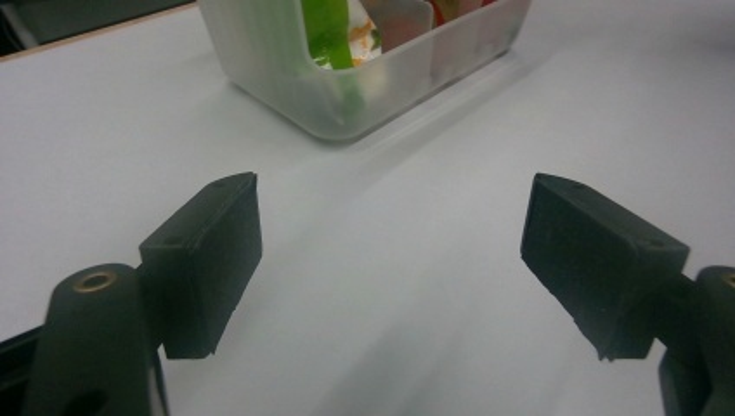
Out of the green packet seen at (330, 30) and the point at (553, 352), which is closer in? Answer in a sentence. Looking at the green packet seen at (330, 30) and the point at (553, 352), the camera sits closer to the point at (553, 352).
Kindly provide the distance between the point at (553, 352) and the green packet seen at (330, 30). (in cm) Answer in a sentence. Going straight from the point at (553, 352) to the green packet seen at (330, 30) covers 17.9 cm.
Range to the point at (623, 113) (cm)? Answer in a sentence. The point at (623, 113) appears at a camera distance of 26.1 cm.
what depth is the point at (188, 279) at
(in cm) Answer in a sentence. The depth of the point at (188, 279) is 7.1 cm.
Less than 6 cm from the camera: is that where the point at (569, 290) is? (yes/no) no
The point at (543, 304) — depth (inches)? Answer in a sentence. From the lens, the point at (543, 304) is about 6.2 in away.
